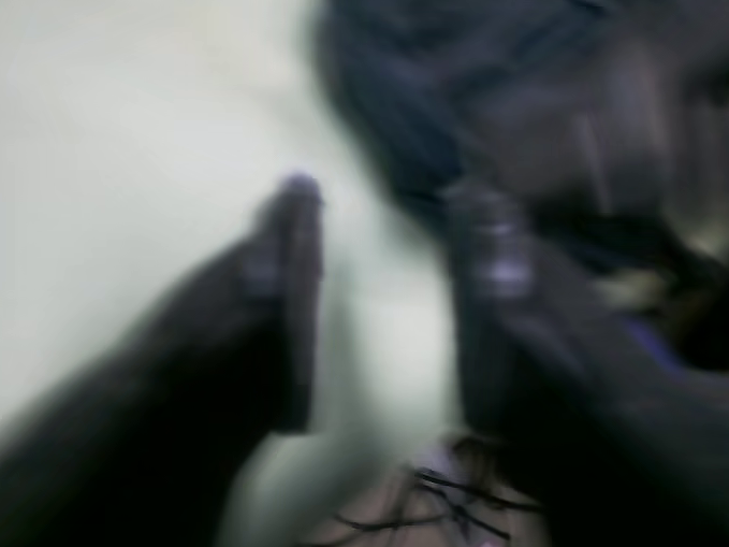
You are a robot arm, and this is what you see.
(1) Could you estimate how far the point at [86, 349] is from the camera in centimetres? Round it.
Solution: 21 centimeters
(2) Find the depth of the point at [279, 463]. Measure in centimetres. Round it.
Solution: 22 centimeters
(3) I'd like the distance from the camera to the point at [337, 105]. Measure in centimetres. Round it.
Solution: 24 centimeters
